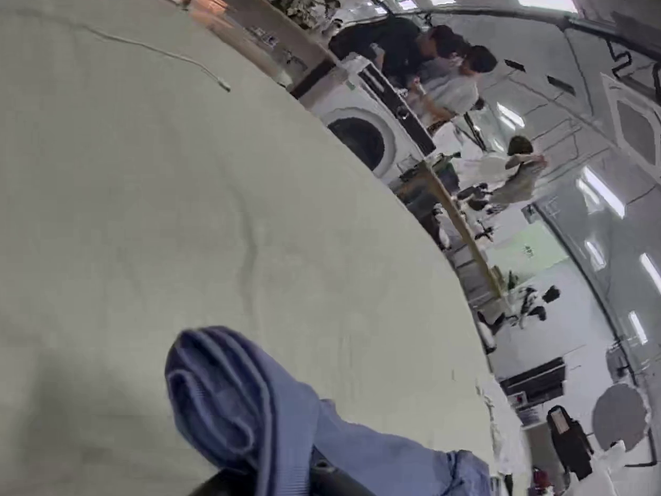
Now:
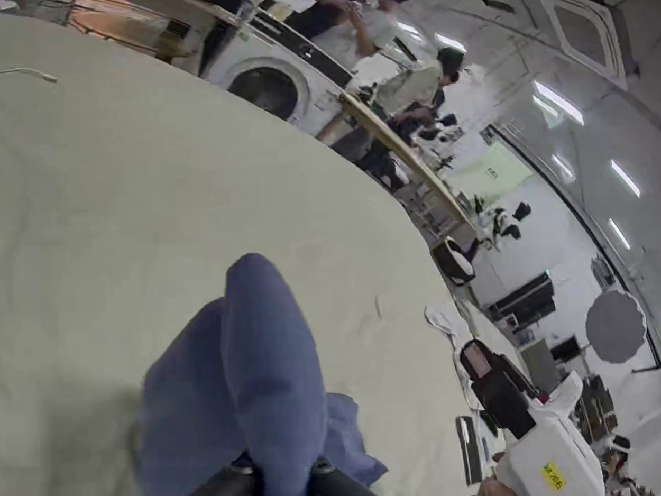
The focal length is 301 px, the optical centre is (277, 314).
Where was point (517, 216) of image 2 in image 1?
[546, 298]
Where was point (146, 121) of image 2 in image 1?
[308, 165]
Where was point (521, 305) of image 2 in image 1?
[532, 384]
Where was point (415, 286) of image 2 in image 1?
[470, 358]
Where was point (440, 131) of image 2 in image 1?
[488, 203]
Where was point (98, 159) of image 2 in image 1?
[288, 196]
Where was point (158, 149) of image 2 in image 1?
[323, 199]
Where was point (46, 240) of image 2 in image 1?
[270, 271]
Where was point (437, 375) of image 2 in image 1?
[481, 439]
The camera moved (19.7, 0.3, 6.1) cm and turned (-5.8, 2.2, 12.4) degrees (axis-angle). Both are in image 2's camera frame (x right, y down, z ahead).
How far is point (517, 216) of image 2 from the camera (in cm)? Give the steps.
Match in image 1: (546, 298)
Lens distortion: too large to triangulate
Estimated depth ≈ 306.6 cm
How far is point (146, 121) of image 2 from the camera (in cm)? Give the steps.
Match in image 1: (308, 165)
Lens distortion: too large to triangulate
Estimated depth ≈ 42.1 cm
